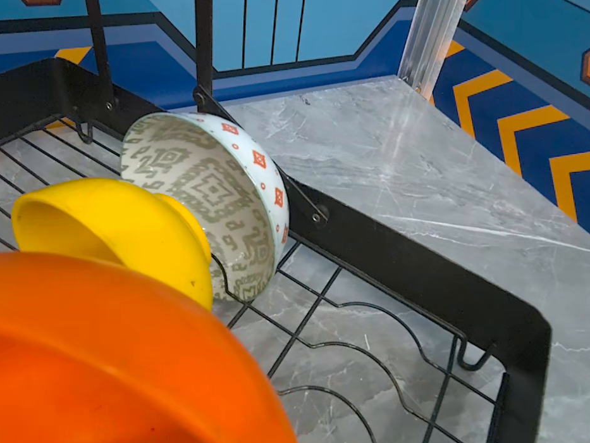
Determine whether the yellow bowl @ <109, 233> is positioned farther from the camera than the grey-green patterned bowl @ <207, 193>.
no
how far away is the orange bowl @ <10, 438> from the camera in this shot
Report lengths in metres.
0.116
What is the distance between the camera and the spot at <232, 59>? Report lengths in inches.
19.5
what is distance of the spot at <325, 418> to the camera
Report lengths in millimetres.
252
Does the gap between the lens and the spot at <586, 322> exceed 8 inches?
yes
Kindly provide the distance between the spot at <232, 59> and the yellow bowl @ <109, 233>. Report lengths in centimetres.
36.2
